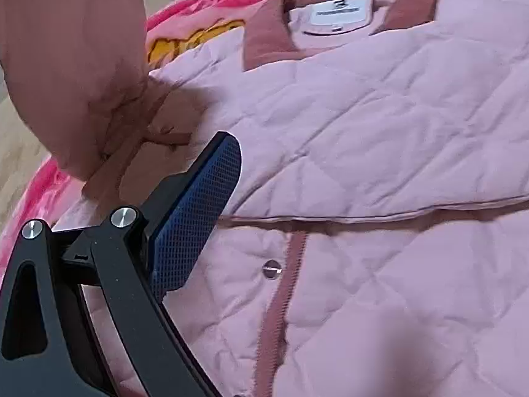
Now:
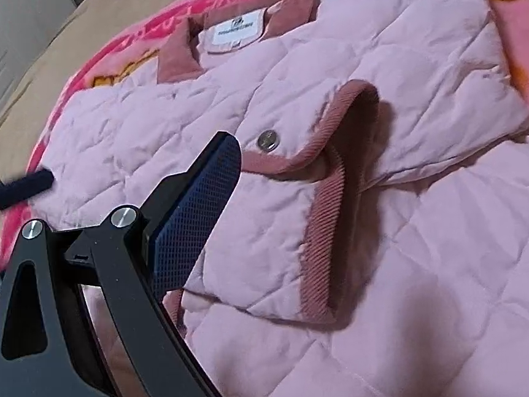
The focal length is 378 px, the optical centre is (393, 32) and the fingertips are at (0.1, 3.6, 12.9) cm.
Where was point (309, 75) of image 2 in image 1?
[456, 76]
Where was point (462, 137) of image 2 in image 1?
out of view
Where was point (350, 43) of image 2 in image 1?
[496, 49]
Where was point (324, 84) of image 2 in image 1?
[474, 88]
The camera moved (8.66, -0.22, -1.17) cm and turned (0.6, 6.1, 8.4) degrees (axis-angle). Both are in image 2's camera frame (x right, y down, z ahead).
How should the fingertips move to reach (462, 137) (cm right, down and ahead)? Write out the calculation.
In image 1: out of view, so can't triangulate
Depth ≈ 21.6 cm
Right of the camera ≈ 4.1 cm
Down from the camera ≈ 6.2 cm
From the fingertips = (right, down, depth) − fingertips = (4.1, 6.2, 21.6) − (0.1, 3.6, 12.9) = (4.0, 2.6, 8.7) cm
If I closed now, would that point be between the fingertips? no
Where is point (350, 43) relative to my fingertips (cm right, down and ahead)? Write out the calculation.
In image 1: (496, 49)
Lens distortion: small
With the camera's turn undone = (496, 49) rotated by (-0.6, -6.1, -8.4) degrees = (456, 41)
Disparity in x = 456 − 350 = 106 px
Pixels from centre = 456 − 393 = 63 px
Depth = (focal length × move right − pixels from centre × move ahead) / disparity = (378 × 8.66 − 63 × (-1.17)) / 106 = (3273.48 − (-73.71)) / 106 = 3347.19 / 106 = 31.6 cm
Right of the camera = (x − centre x) × depth / focal length = (350 − 393) × 31.6 / 378 = -3.6 cm
Down from the camera = (y − centre y) × depth / focal length = (43 − 32) × 31.6 / 378 = 0.9 cm
From the fingertips = (right, down, depth) − fingertips = (-3.6, 0.9, 31.6) − (0.1, 3.6, 12.9) = (-3.7, -2.7, 18.7) cm
If I closed now, would that point be between the fingertips? no
